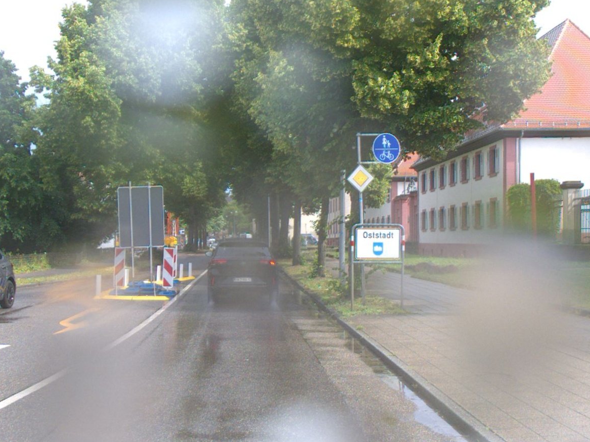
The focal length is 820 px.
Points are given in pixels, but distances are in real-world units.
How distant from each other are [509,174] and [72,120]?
81.0 ft

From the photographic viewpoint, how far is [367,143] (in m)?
18.8

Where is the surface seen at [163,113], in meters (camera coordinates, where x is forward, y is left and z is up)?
(39.61, 6.41, 5.00)

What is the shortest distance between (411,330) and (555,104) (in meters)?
38.4

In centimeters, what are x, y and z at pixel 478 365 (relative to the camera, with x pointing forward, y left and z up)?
(965, -214, -162)

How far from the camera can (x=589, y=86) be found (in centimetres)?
4945

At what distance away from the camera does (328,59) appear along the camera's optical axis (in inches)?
680

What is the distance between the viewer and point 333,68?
55.9ft

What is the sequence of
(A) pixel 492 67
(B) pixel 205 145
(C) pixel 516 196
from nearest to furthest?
(A) pixel 492 67 < (C) pixel 516 196 < (B) pixel 205 145

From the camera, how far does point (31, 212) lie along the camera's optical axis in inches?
1898

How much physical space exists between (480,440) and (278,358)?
12.7 m

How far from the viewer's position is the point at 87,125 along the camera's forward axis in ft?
118

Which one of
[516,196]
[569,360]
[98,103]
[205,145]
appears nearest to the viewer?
[569,360]

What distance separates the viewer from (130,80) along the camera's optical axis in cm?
3743

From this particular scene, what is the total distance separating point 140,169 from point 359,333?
2742 centimetres

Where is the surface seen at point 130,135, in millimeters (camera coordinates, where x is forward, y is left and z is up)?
(38531, 7842, 3901)

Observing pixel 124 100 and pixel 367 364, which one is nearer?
pixel 367 364

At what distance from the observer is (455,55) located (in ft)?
65.4

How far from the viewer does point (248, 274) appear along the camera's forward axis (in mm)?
19053

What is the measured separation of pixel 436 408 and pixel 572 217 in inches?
1295

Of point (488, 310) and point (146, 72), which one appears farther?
point (146, 72)

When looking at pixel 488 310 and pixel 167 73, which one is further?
pixel 167 73

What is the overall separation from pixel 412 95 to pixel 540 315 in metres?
4.92
